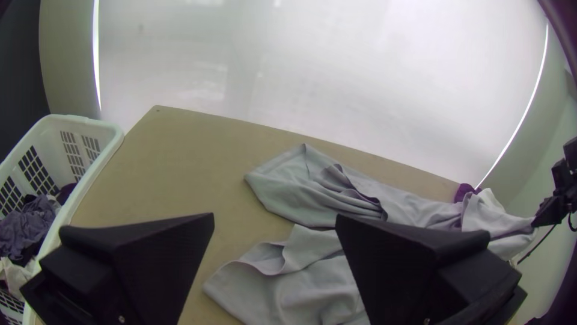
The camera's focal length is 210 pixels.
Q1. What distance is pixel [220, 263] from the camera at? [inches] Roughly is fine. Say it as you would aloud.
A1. Nine inches.

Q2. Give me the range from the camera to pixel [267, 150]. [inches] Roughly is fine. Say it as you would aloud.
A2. Sixteen inches.

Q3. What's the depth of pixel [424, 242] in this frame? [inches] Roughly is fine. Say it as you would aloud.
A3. Two inches.

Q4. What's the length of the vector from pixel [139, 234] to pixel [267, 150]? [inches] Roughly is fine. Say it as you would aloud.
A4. Fifteen inches.

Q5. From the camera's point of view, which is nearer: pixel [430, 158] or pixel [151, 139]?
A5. Pixel [151, 139].

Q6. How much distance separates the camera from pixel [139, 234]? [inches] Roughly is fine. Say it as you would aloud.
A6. Two inches.

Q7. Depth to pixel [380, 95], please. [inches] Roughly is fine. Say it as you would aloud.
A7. Twenty-one inches.

